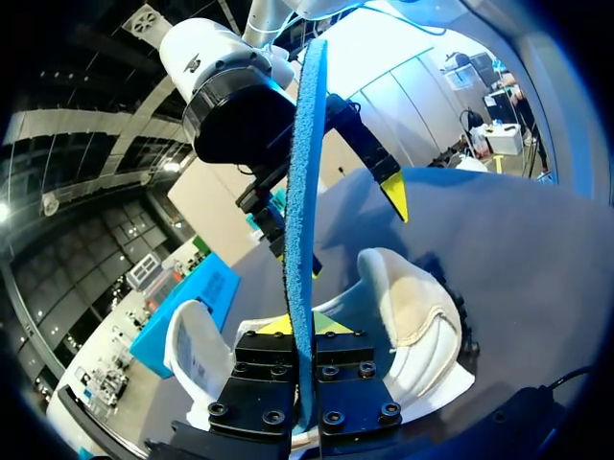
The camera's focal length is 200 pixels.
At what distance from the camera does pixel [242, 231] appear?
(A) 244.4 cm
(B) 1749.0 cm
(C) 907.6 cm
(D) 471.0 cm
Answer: A
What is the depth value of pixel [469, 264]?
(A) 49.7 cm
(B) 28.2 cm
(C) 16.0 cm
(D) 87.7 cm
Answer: C
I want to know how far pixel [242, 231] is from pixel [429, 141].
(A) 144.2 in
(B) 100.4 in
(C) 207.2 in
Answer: B
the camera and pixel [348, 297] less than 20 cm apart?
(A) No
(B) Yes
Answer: B
